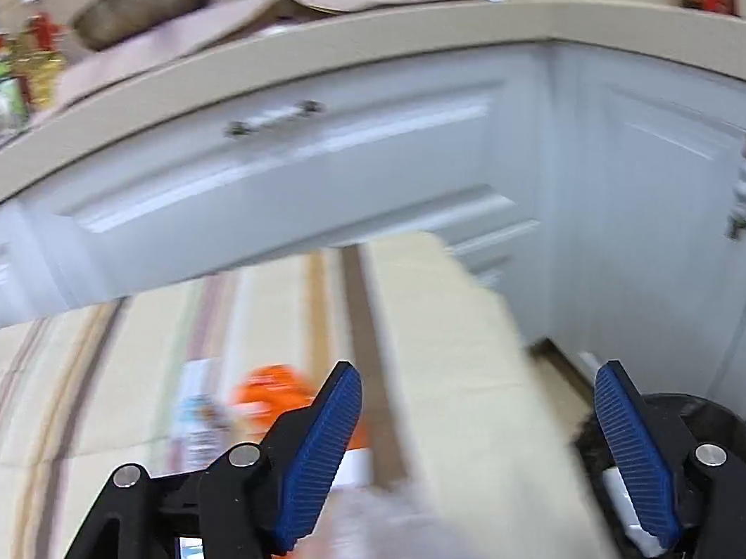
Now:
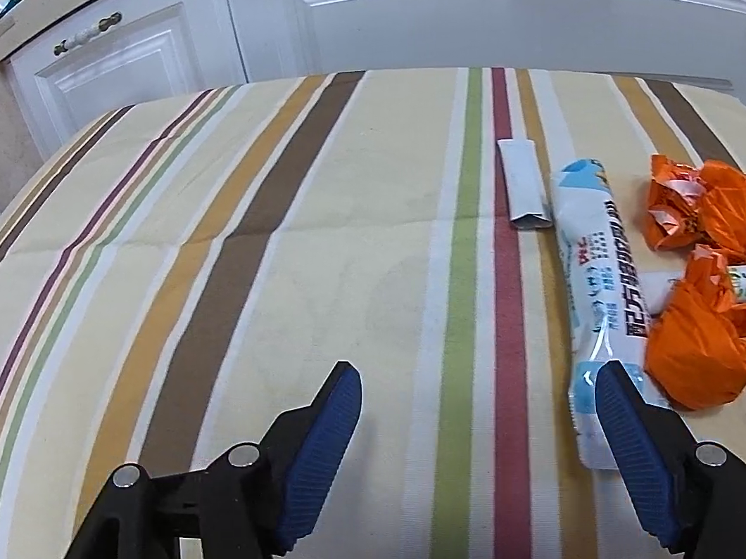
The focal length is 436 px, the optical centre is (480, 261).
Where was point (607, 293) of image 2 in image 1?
hidden
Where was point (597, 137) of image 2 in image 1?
[264, 341]
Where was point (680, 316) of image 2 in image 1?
hidden
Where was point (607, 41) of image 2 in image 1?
[341, 196]
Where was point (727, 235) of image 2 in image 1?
hidden
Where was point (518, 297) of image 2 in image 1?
hidden
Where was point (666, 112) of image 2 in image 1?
[339, 287]
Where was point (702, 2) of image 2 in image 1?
[427, 124]
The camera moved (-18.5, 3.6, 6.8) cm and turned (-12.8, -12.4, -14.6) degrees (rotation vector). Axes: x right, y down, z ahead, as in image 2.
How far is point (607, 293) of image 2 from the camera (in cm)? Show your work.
Match in image 1: hidden, so can't triangulate
Depth ~ 15.2 cm
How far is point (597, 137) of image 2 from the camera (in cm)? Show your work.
Match in image 1: (264, 341)
Lens distortion: too large to triangulate
Depth ~ 27.9 cm
